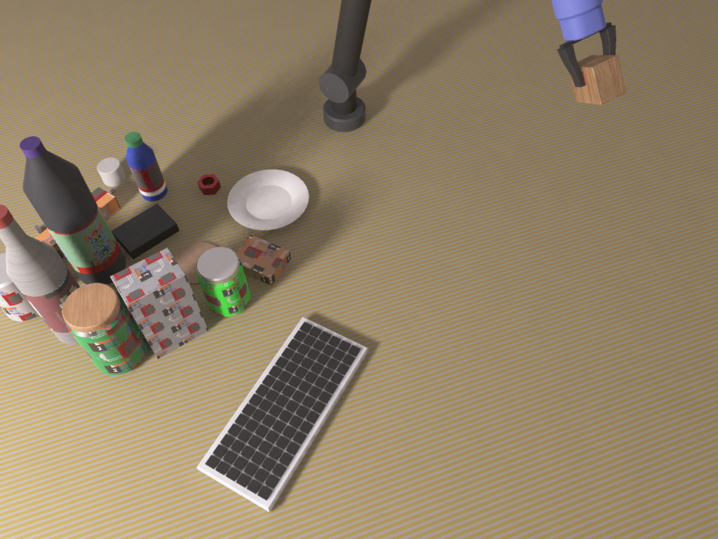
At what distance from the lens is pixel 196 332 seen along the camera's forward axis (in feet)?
3.59

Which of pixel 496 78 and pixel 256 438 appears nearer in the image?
pixel 256 438

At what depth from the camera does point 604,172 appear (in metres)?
1.32

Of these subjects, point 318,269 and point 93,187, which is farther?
point 93,187

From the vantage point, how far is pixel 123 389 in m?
1.05

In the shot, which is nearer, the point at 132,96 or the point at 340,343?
the point at 340,343

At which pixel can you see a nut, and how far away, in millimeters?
[207,181], 1310 millimeters

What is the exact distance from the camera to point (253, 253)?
46.21 inches

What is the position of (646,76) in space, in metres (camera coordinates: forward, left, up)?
(1.494, -0.671, 0.450)

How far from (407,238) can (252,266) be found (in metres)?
0.30

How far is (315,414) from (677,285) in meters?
0.69

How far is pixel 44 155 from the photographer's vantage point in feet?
3.14

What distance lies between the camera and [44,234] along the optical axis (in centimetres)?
119.9

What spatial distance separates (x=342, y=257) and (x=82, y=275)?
18.50 inches

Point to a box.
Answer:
[145,231]

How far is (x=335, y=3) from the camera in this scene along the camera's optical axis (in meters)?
1.69

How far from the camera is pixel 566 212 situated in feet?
4.12

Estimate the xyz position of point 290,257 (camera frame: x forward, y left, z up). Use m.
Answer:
(1.193, 0.128, 0.023)

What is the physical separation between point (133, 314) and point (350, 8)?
66.3 centimetres
